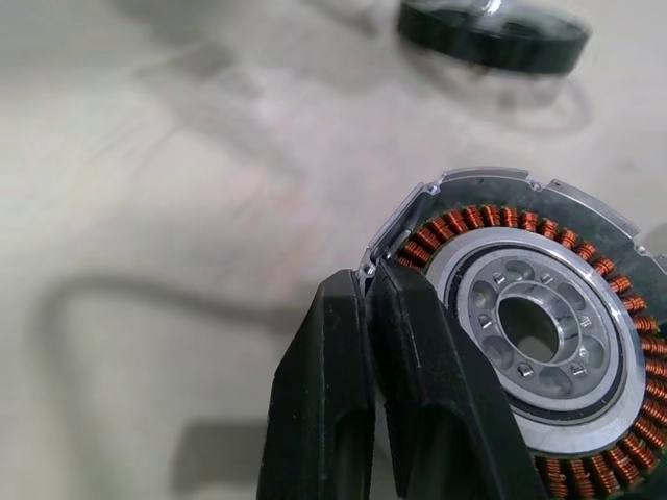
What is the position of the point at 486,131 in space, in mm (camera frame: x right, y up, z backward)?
(70, 53, -182)

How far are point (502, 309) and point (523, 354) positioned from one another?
16 mm

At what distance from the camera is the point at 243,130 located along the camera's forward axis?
157 millimetres

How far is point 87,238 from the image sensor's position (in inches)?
4.82

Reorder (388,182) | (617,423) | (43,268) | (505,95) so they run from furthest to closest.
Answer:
(505,95), (388,182), (43,268), (617,423)

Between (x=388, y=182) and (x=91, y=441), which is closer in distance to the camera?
(x=91, y=441)

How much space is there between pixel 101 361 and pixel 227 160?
0.078 m

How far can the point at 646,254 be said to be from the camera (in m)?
0.117

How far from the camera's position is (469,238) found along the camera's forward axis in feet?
0.369

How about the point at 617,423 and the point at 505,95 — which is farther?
the point at 505,95

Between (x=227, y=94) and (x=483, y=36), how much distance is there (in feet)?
0.385

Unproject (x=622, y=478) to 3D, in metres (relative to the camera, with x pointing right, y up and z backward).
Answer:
(0.063, -0.049, -0.087)

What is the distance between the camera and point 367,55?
0.195m

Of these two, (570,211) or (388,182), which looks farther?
(388,182)

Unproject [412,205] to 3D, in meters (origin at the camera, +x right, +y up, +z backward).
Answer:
(0.023, 0.013, -0.114)

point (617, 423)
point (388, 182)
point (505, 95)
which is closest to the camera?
point (617, 423)

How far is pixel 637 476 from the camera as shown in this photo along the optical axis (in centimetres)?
8.8

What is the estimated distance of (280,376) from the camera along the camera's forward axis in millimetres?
64

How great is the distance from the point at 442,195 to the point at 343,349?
71mm

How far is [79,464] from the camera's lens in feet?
0.301

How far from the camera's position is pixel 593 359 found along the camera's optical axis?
0.101m

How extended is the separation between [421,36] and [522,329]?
154mm
